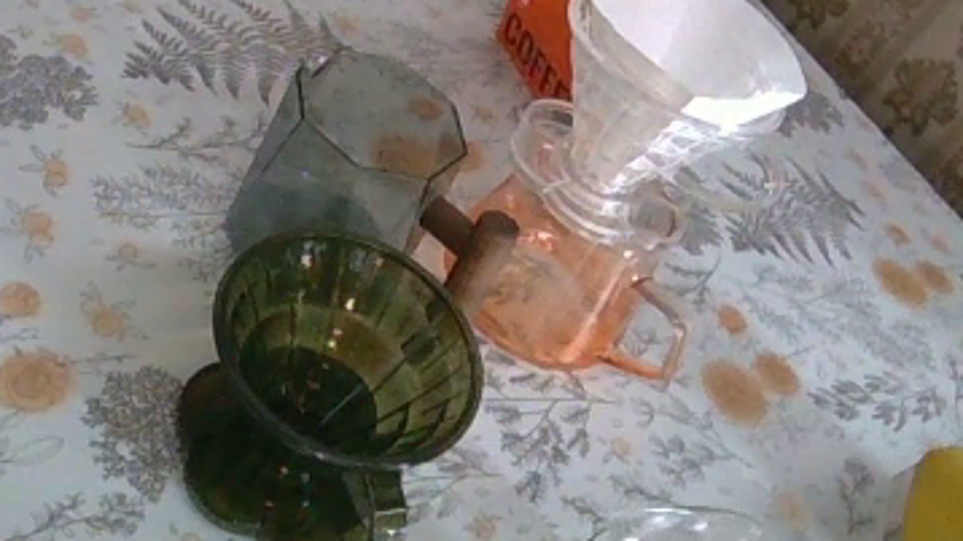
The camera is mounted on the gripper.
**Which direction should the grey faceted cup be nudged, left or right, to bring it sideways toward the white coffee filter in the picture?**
right

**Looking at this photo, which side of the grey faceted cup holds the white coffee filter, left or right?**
right

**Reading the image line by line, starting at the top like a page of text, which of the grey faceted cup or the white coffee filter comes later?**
the grey faceted cup

